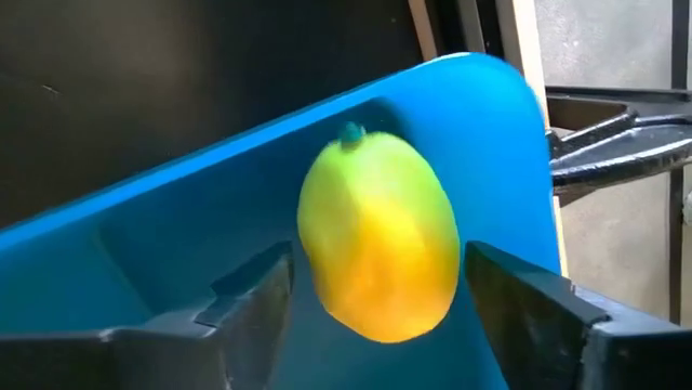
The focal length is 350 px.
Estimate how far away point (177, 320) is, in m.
0.06
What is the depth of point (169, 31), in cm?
10.5
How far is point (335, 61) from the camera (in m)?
0.12
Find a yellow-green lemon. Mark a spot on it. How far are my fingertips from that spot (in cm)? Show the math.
Where the fingertips would meet: at (386, 256), depth ≈ 10.9 cm
Yellow-green lemon: at (377, 234), depth ≈ 9.1 cm
Ahead = object depth - fingertip depth = 9.1 - 10.9 = -1.8 cm
Right of the fingertips ≈ -0.4 cm
Down from the fingertips ≈ -0.9 cm
Total distance = √(ahead² + right² + down²) = √((-1.8)² + (-0.4)² + (-0.9)²) = 2.1 cm
